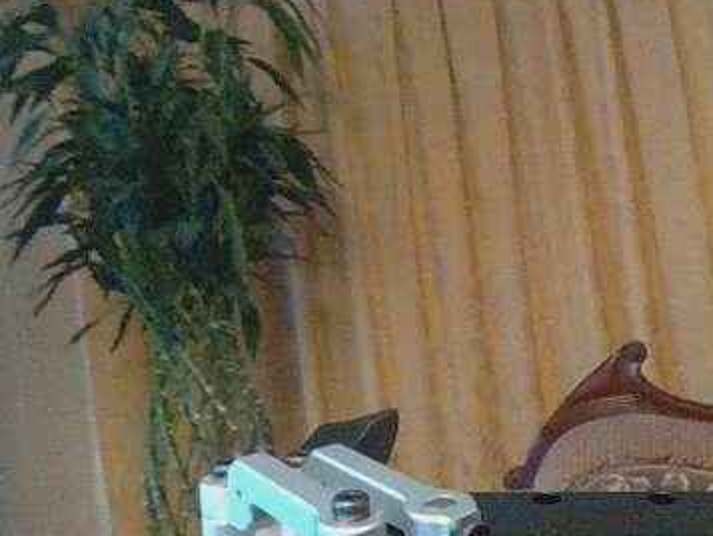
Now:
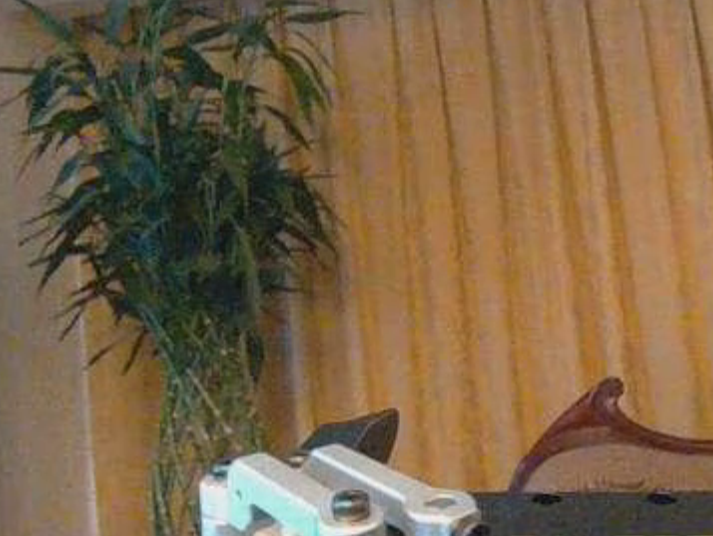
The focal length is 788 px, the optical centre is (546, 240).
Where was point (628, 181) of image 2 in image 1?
[647, 128]
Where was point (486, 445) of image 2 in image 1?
[503, 414]
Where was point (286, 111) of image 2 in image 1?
[273, 63]
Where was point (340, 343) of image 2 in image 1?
[346, 311]
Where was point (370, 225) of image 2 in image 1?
[373, 185]
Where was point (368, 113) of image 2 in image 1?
[366, 65]
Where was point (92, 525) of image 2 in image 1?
[100, 505]
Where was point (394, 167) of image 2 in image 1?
[396, 122]
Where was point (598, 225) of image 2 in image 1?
[616, 177]
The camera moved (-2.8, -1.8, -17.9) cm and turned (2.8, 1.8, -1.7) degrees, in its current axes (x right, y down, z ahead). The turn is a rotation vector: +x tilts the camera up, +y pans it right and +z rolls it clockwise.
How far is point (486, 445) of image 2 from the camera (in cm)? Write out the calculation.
Same point in image 1: (503, 414)
Lens distortion: small
Without the rotation = (503, 414) rotated by (-2.8, -1.8, 1.7) degrees = (472, 454)
Disparity in x = 472 − 486 = -14 px
Pixels from centre = 472 − 546 = -74 px
Depth = (focal length × move right − pixels from centre × move ahead) ÷ disparity = (788 × (-2.8) − (-74) × (-17.9)) ÷ (-14) = (-2206.4 − 1324.6) ÷ (-14) = -3531 ÷ (-14) = 252.2 cm
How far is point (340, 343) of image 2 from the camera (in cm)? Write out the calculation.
Same point in image 1: (346, 311)
Lens distortion: small
Without the rotation = (346, 311) rotated by (-2.8, -1.8, 1.7) degrees = (316, 344)
Disparity in x = 316 − 340 = -24 px
Pixels from centre = 316 − 546 = -230 px
Depth = (focal length × move right − pixels from centre × move ahead) ÷ disparity = (788 × (-2.8) − (-230) × (-17.9)) ÷ (-24) = (-2206.4 − 4117) ÷ (-24) = -6323.4 ÷ (-24) = 263.5 cm
